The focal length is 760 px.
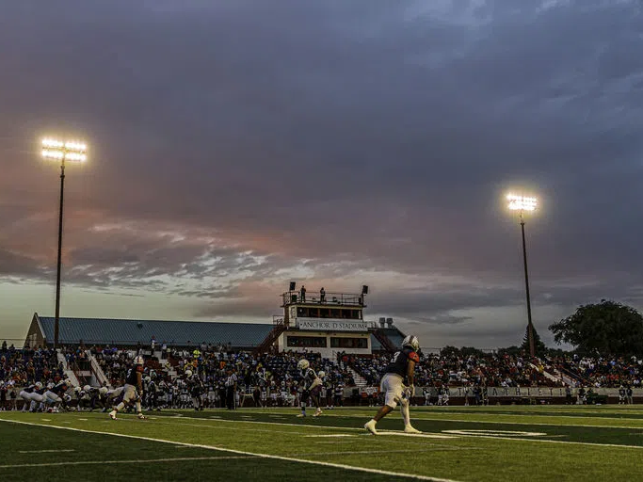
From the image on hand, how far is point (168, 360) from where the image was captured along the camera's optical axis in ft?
172

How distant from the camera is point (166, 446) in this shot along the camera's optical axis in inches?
435

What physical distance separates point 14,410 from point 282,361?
22517 mm

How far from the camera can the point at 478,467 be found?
825cm

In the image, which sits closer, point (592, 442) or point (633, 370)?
point (592, 442)

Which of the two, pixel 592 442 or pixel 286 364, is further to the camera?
pixel 286 364

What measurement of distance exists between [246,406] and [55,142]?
18.3 metres

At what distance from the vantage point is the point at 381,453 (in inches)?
383

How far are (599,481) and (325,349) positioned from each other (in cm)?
6191

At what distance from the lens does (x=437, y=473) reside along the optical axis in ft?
25.2

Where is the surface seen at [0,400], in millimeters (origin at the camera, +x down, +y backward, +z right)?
(7869, -37174, -15817)

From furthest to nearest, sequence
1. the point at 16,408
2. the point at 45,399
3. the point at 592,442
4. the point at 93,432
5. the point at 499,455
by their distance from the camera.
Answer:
the point at 16,408
the point at 45,399
the point at 93,432
the point at 592,442
the point at 499,455

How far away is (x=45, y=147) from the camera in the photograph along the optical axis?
40492mm

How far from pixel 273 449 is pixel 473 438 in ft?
12.4

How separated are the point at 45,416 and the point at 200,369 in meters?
21.9

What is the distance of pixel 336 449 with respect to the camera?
34.0 feet

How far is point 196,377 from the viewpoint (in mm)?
40651

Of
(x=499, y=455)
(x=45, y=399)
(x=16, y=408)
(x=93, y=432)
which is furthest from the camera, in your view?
(x=16, y=408)

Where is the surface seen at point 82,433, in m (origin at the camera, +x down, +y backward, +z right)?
(3.64, -14.29, -4.52)

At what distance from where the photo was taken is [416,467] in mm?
8176

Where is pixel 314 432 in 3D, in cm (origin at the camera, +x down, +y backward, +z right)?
(359, -1431, -13)

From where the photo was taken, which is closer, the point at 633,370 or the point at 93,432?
the point at 93,432

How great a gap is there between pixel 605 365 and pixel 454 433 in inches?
1961
